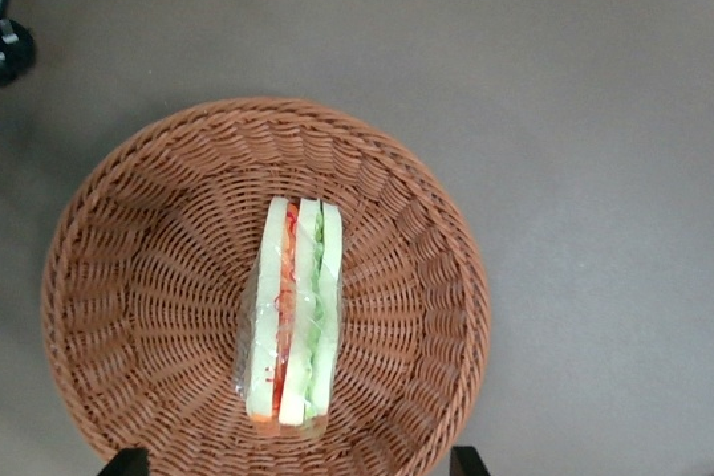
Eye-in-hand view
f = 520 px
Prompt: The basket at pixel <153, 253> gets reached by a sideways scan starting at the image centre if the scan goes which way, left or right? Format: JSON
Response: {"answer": "left"}

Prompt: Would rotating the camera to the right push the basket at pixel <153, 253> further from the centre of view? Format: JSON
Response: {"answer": "yes"}

